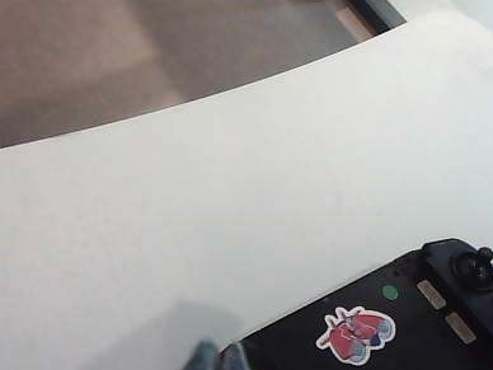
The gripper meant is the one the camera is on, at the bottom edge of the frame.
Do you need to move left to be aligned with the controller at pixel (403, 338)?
no

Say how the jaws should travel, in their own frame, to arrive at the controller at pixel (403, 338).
0.085m right, 0.198m down, 0.184m forward

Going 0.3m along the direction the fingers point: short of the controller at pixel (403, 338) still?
no

